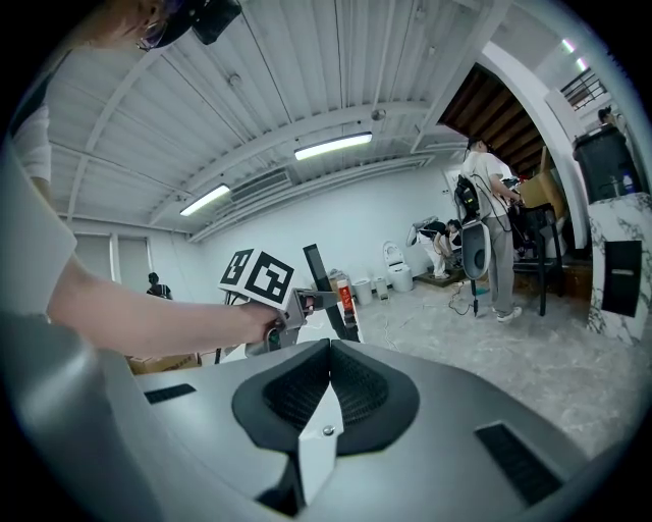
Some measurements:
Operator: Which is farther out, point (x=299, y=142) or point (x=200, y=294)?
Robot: Point (x=200, y=294)
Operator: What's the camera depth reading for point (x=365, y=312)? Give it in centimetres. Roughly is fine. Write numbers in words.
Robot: Two hundred ninety-two centimetres
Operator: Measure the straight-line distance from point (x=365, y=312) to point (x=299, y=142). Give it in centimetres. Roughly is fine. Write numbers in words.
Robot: Three hundred sixty-eight centimetres
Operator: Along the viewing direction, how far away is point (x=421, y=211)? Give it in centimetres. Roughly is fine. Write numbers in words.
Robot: Three hundred ninety centimetres
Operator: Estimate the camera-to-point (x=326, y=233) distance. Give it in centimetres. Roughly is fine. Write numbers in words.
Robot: Four hundred one centimetres
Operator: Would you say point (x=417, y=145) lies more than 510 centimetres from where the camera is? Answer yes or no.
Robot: No
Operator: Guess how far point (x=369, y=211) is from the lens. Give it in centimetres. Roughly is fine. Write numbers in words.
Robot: Three hundred ninety-seven centimetres
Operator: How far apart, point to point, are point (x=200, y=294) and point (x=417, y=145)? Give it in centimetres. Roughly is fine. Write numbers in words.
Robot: Seven hundred thirty centimetres
